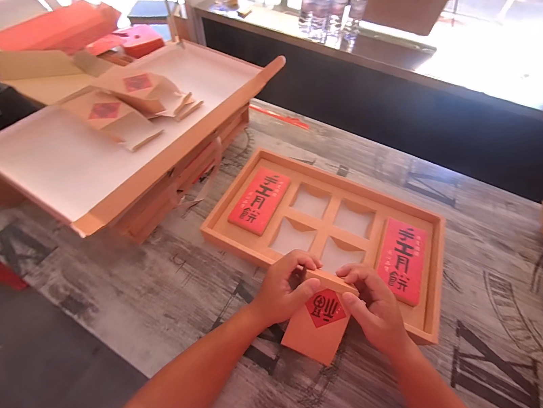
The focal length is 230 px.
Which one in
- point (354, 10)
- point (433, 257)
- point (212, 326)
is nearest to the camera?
point (212, 326)

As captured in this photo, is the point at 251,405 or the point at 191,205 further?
the point at 191,205

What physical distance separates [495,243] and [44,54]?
4.941 feet

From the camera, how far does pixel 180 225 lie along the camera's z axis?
0.555 metres

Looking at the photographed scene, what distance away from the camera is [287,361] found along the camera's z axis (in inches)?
16.40

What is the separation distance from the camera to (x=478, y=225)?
592 mm

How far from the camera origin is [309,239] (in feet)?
1.707

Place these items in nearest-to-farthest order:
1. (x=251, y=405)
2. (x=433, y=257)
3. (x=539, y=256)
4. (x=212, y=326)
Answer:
1. (x=251, y=405)
2. (x=212, y=326)
3. (x=433, y=257)
4. (x=539, y=256)

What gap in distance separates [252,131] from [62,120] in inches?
18.40

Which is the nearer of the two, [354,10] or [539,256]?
[539,256]

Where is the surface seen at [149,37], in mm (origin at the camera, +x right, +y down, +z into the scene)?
(-892, -1218, 1685)

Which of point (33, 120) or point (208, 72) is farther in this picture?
point (208, 72)

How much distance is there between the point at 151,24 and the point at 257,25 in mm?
1472

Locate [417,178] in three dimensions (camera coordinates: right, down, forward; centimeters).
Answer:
(42.6, -7.4, 67.2)

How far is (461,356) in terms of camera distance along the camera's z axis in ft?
1.422

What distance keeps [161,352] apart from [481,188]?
891mm

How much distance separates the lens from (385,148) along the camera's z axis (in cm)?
73.3

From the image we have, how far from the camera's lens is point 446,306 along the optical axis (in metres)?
0.479

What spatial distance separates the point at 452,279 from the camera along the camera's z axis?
0.513 metres

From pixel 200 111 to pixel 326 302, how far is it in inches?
19.87

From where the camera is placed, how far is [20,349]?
937 millimetres

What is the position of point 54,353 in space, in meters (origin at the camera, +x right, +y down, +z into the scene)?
(-0.967, 0.665, 1.027)

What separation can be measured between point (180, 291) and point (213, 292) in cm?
6.8
